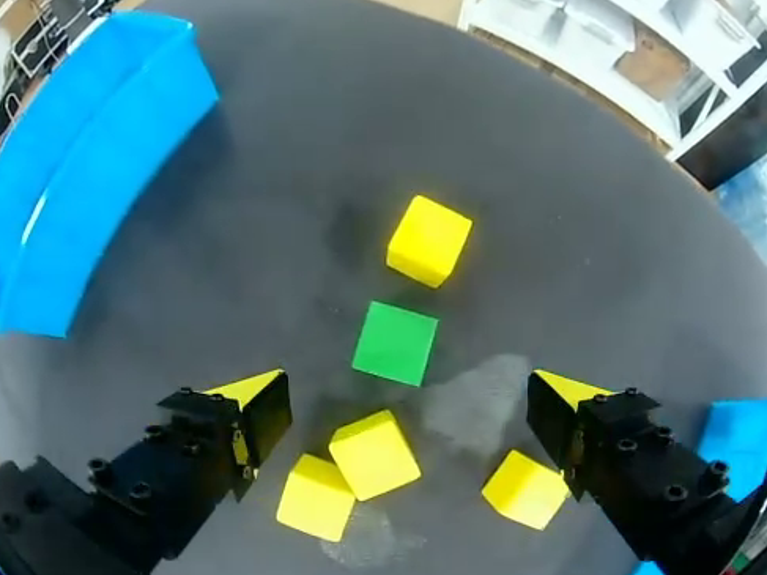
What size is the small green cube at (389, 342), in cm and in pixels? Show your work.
True size ~ 2.9 cm
Endpoints: (361, 334), (429, 353)
Apparent size = sqrt((429 - 361)**2 + (353 - 334)**2) = 71 px
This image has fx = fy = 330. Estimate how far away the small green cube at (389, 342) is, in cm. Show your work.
Depth = focal length * true size / apparent size = 330 * 2.9 / 71 = 13.5 cm
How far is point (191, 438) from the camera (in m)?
0.05
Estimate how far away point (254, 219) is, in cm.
17.0
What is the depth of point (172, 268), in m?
0.15
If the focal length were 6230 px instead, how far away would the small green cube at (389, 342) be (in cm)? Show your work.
Depth = focal length * true size / apparent size = 6230 * 2.9 / 71 = 254.5 cm
